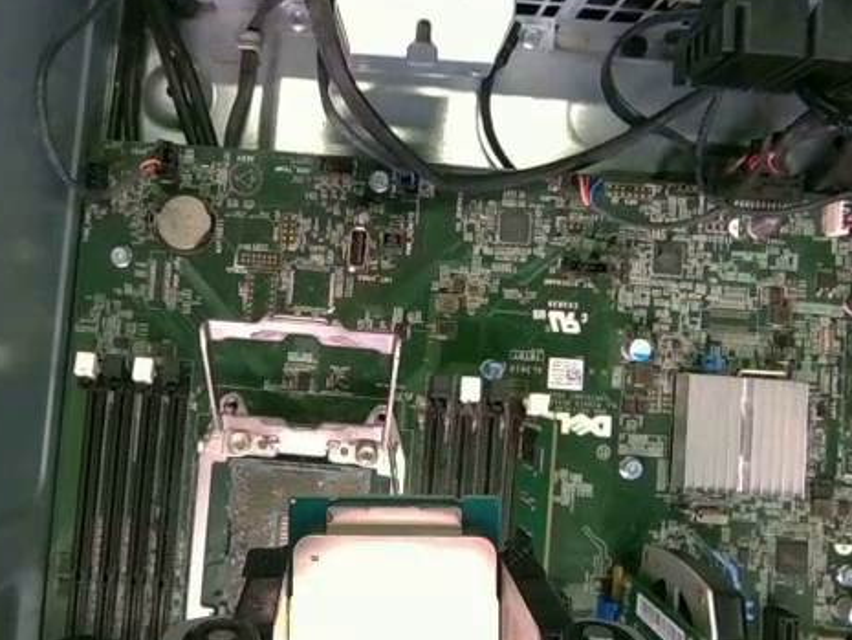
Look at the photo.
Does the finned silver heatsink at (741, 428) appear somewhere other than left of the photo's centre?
Yes

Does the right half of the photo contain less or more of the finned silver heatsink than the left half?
More

